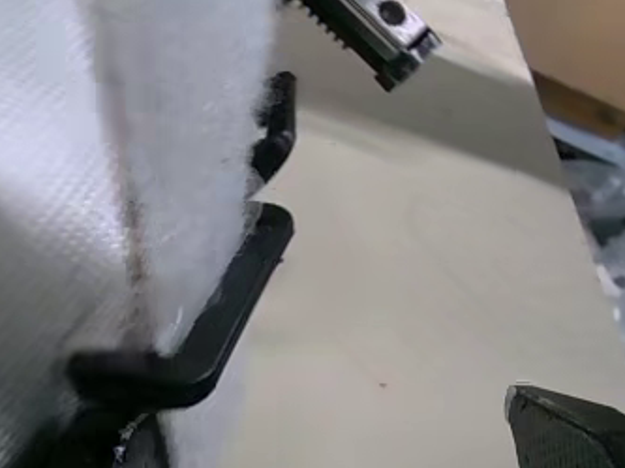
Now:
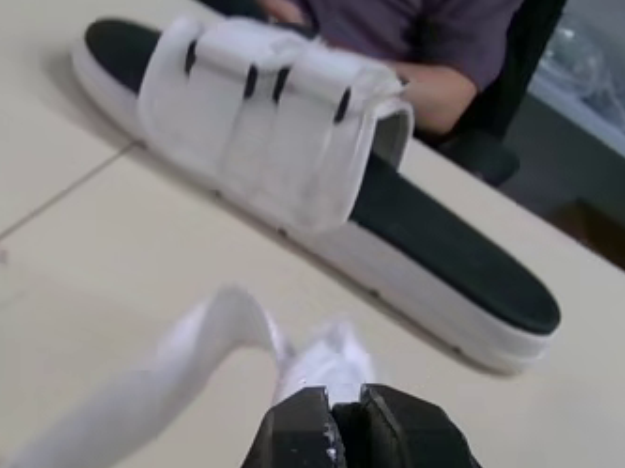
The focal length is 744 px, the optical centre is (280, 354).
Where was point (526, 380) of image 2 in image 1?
out of view
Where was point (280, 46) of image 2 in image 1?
out of view
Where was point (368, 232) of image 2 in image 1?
out of view
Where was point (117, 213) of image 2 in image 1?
out of view
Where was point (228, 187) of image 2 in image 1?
out of view
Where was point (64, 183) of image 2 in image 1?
out of view
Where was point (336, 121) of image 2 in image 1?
out of view
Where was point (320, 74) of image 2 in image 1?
out of view
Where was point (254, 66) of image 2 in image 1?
out of view
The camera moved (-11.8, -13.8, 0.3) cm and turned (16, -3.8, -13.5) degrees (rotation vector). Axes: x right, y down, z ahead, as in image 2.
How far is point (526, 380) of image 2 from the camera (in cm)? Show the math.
Match in image 1: out of view, so can't triangulate
Estimated depth ≈ 35.2 cm
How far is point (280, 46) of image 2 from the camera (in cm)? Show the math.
Match in image 1: out of view, so can't triangulate
Estimated depth ≈ 31.9 cm
